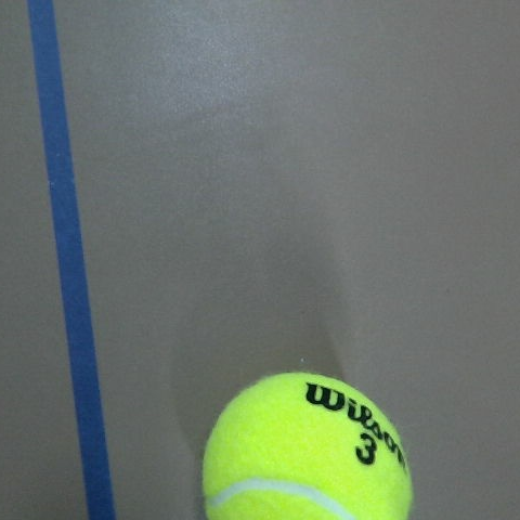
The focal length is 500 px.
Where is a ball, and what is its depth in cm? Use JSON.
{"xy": [301, 449], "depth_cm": 14.9}
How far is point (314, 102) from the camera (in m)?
0.23
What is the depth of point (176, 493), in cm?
20.6
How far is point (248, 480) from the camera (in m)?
0.15
